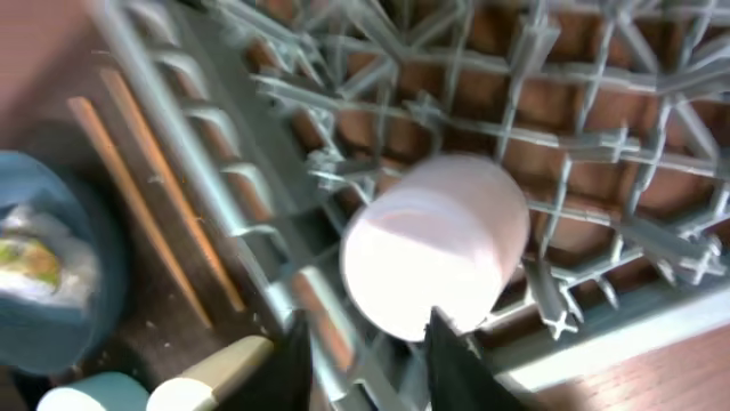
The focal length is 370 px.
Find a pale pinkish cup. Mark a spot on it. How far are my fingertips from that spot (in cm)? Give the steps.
Where the fingertips would meet: pixel (360, 339), depth ≈ 9.5 cm
Pale pinkish cup: pixel (435, 241), depth ≈ 12.3 cm
Ahead = object depth − fingertip depth = 12.3 − 9.5 = 2.8 cm
Right of the fingertips ≈ 2.5 cm
Down from the fingertips ≈ -2.2 cm
Straight-line distance = √(ahead² + right² + down²) = √(2.8² + 2.5² + (-2.2)²) = 4.4 cm
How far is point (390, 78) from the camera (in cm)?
23.6
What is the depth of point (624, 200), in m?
0.214
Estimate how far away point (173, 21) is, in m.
0.226
